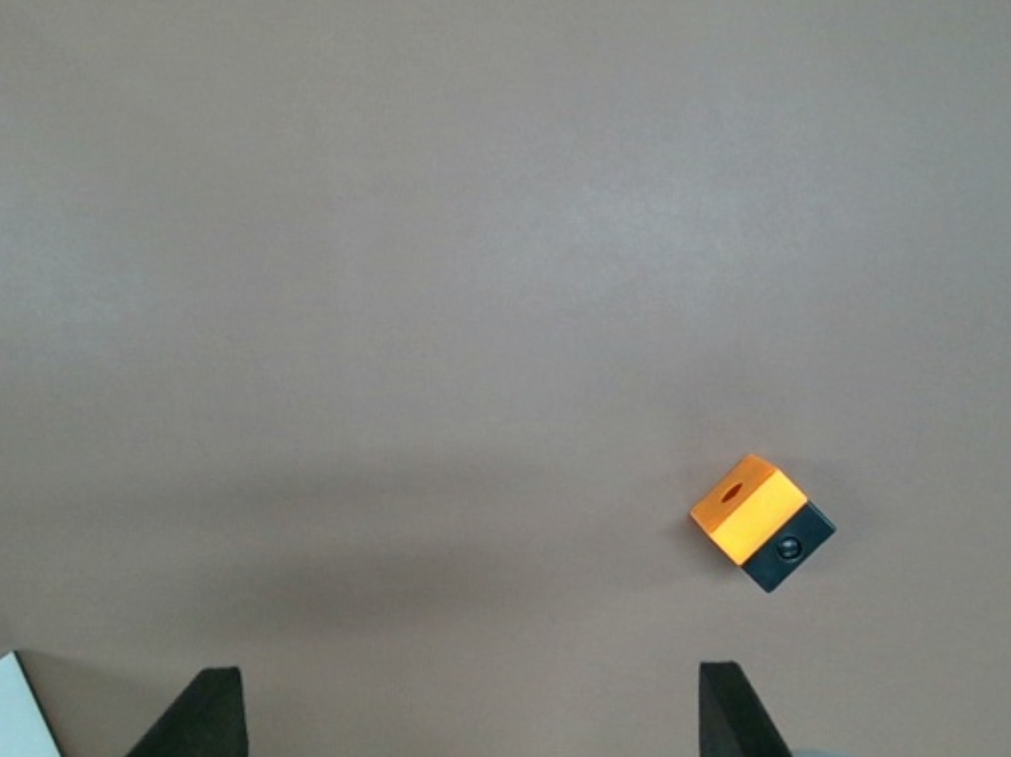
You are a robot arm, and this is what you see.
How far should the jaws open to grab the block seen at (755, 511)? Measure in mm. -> I'd estimate 90 mm.
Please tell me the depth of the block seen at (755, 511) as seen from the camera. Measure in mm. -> About 570 mm from the camera.
